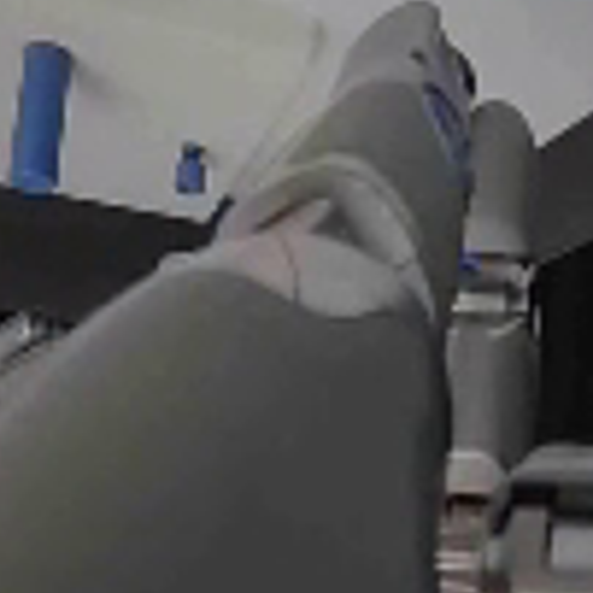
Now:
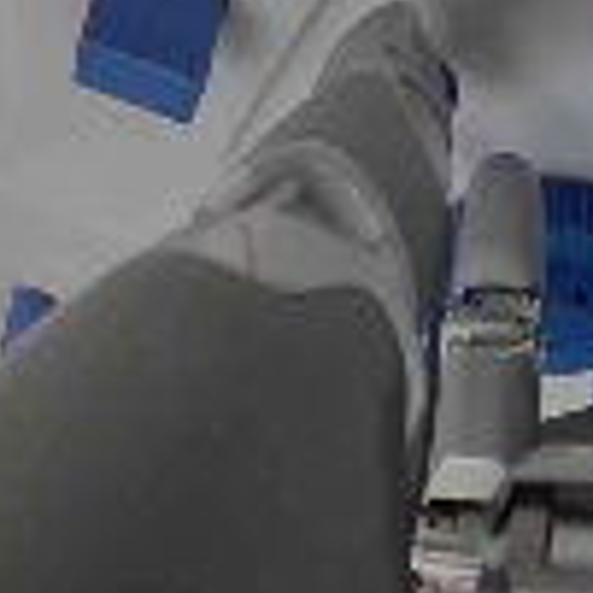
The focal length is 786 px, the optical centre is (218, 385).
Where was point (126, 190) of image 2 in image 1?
out of view
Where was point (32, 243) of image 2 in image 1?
out of view
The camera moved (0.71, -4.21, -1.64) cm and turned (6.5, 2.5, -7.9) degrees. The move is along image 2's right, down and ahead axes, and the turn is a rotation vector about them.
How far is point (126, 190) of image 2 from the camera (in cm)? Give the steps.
Same point in image 1: out of view, so can't triangulate
Depth ≈ 20.7 cm
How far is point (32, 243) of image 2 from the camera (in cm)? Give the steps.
Same point in image 1: out of view, so can't triangulate
Depth ≈ 23.5 cm
